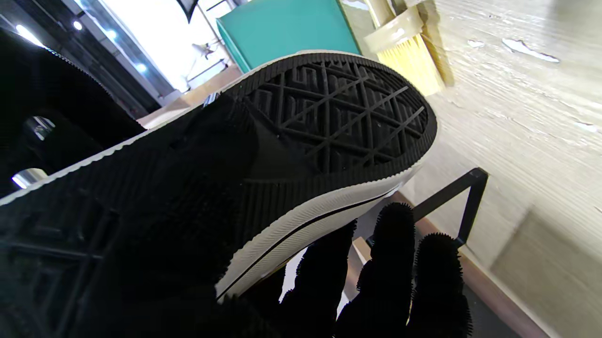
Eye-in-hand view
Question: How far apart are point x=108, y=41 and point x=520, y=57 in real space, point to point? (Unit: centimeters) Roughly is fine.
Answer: About 377 cm

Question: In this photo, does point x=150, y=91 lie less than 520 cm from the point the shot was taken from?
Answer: Yes

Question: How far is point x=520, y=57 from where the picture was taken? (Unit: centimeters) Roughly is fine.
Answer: About 18 cm

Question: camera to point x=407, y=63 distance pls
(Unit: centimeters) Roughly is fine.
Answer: About 28 cm

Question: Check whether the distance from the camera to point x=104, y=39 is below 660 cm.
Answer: Yes

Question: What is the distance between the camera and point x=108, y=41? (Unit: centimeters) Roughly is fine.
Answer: About 284 cm

